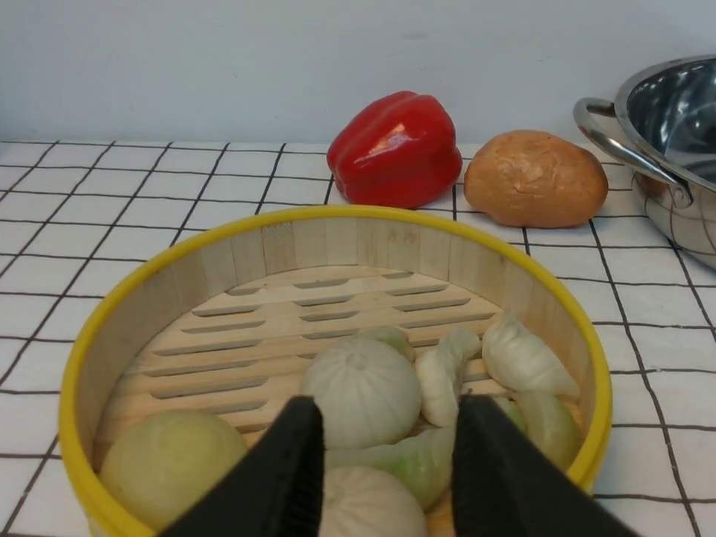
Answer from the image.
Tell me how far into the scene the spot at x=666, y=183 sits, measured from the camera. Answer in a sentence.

I'd estimate 0.386 m.

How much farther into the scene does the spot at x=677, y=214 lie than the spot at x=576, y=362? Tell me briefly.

0.107 m.

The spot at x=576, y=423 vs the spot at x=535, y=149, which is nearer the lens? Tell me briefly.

The spot at x=576, y=423.

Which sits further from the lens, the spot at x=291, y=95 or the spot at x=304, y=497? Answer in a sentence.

The spot at x=291, y=95, it's more distant.

